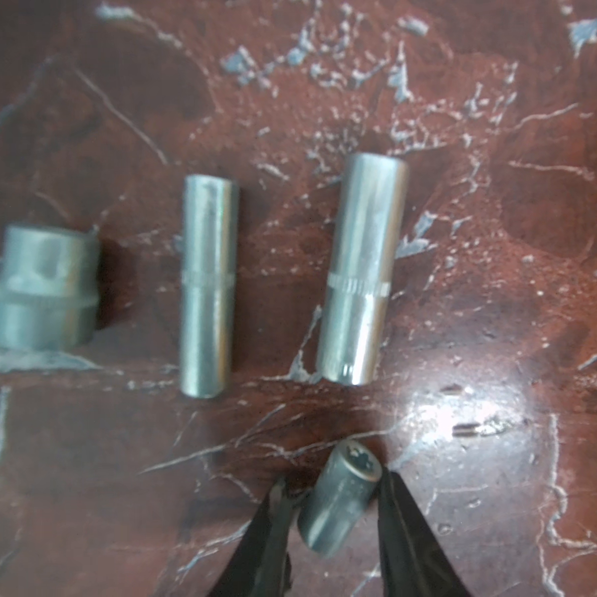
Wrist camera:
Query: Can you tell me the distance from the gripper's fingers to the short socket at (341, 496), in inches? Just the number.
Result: 0.4
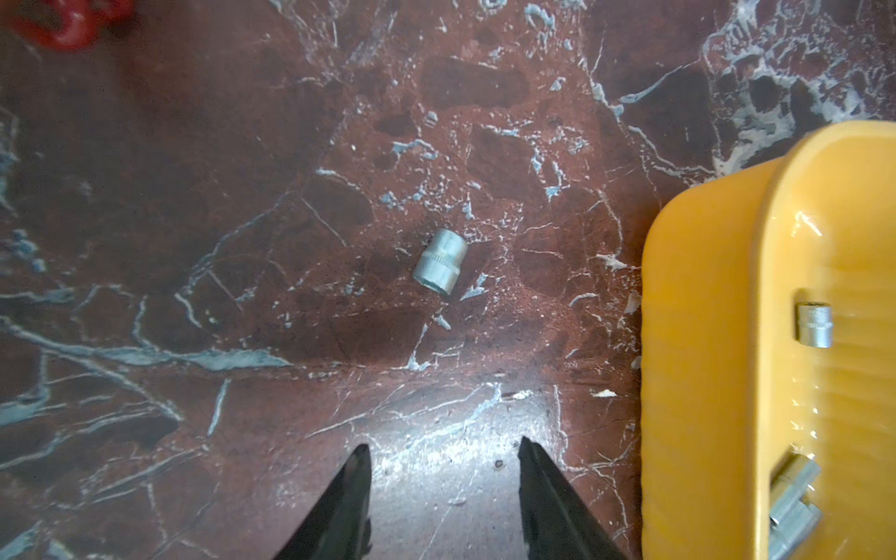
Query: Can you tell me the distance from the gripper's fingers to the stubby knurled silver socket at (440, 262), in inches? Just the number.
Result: 2.6
